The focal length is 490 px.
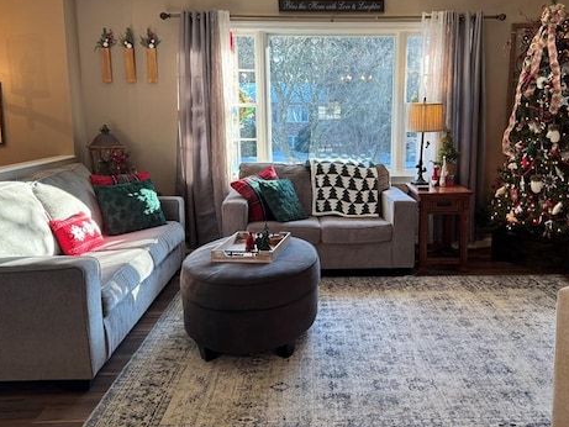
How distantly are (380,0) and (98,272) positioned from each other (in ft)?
11.2

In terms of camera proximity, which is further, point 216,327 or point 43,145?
point 43,145

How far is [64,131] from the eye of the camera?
4435mm

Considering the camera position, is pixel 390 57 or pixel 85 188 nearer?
pixel 85 188

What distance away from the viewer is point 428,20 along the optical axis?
4279 millimetres

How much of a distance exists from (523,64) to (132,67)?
11.3 feet

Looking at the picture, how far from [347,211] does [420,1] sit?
81.5 inches

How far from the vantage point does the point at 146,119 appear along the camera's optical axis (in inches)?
182

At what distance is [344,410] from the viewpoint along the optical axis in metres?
2.17

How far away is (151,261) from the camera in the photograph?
10.6ft

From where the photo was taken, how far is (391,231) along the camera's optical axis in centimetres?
383

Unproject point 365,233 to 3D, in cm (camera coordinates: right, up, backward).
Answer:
(65, -16, -382)

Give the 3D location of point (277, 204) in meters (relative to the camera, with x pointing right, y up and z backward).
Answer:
(-0.05, 0.08, -3.97)

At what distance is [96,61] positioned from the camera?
14.9 ft

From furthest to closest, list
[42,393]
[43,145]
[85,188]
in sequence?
[43,145]
[85,188]
[42,393]

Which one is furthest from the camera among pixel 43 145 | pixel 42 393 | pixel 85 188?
pixel 43 145

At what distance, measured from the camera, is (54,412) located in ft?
7.53

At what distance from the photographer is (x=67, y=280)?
2311 millimetres

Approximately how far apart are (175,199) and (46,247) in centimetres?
128

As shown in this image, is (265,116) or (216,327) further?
(265,116)

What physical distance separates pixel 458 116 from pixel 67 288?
139 inches

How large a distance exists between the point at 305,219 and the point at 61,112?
2.34 m

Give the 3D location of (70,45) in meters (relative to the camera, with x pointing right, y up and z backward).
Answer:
(-1.86, 1.48, -4.40)
